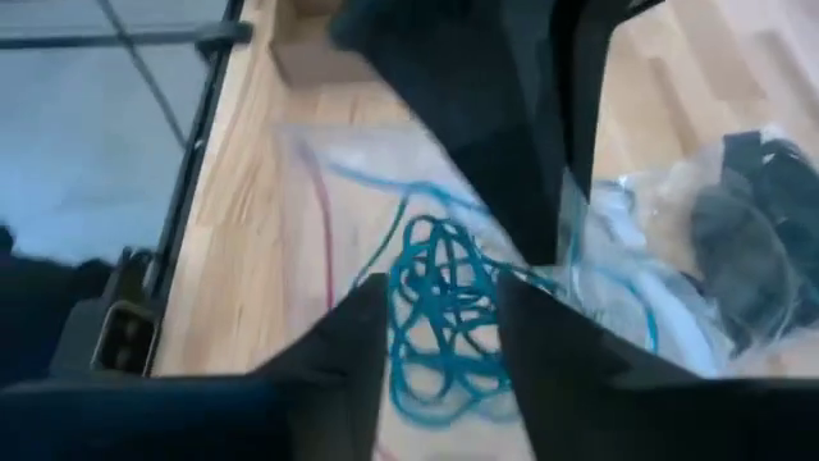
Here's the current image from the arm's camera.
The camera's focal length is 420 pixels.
What is the remaining forward travel for the fingers to reach the cardboard box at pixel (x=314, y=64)?
30.7 cm.
What two moves in the plane perpendicular to the gripper's axis would put the TCP in line with the cardboard box?
Left by 9.7 cm; up by 6.3 cm.
